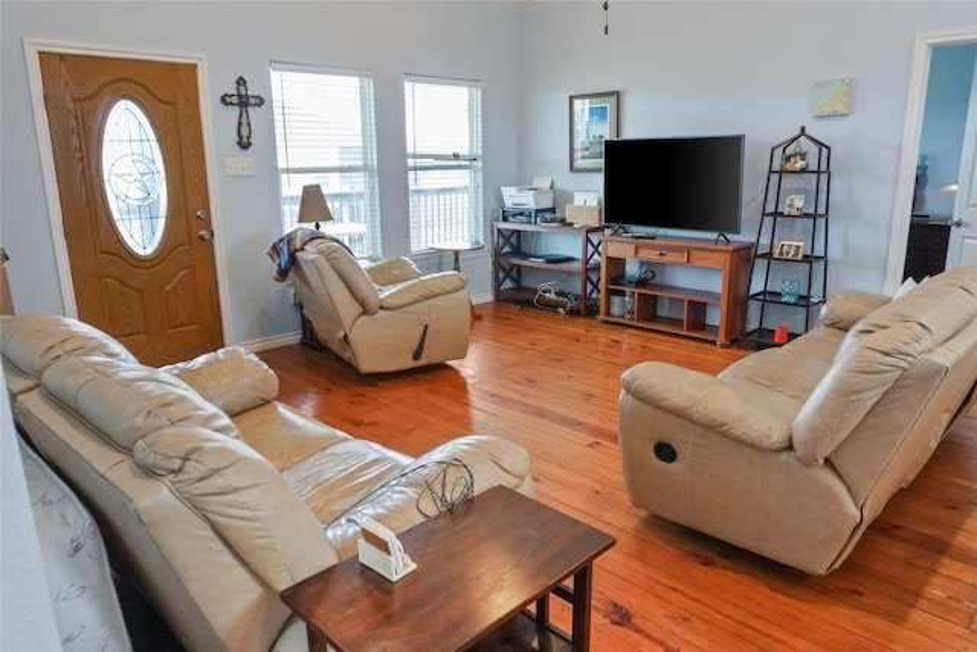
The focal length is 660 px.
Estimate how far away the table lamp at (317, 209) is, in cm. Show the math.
Endpoints: (315, 183), (315, 228)
Actual size: about 31.4 cm
Size in the image = 228 - 183 = 45 px
Depth = focal length * actual size / size in the image = 660 * 31.4 / 45 = 460.5 cm
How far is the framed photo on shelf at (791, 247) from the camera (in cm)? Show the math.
Endpoints: (774, 249), (806, 249)
Actual size: about 22.4 cm
Size in the image = 806 - 774 = 32 px
Depth = focal length * actual size / size in the image = 660 * 22.4 / 32 = 462.0 cm
